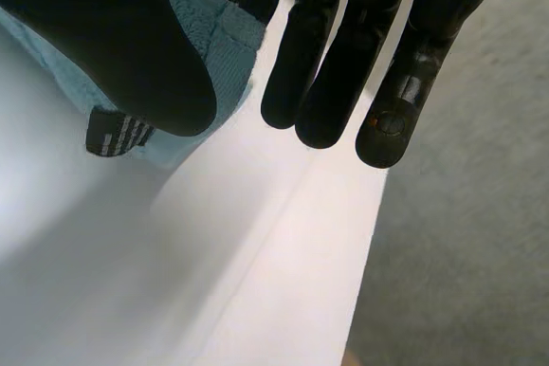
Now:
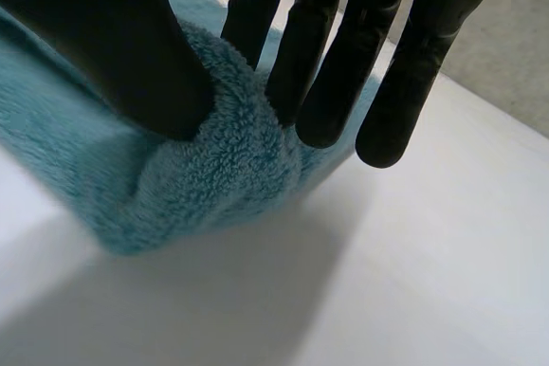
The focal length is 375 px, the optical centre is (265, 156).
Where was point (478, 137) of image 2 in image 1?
[272, 47]
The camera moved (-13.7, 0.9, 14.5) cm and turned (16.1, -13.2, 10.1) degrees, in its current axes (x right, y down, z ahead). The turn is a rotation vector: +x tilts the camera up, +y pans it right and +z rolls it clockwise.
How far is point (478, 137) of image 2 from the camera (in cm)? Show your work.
In image 1: (272, 47)
Lens distortion: small
With the camera's turn undone = (272, 47) rotated by (-16.1, 13.2, -10.1) degrees = (348, 147)
Shift in x = 348 - 478 = -130 px
Pixels from centre = 348 - 265 = 83 px
Depth = (focal length * move right - pixels from centre * move ahead) / shift = (375 * (-13.7) - 83 * 14.5) / (-130) = (-5137.5 - 1203.5) / (-130) = -6341 / (-130) = 48.8 cm
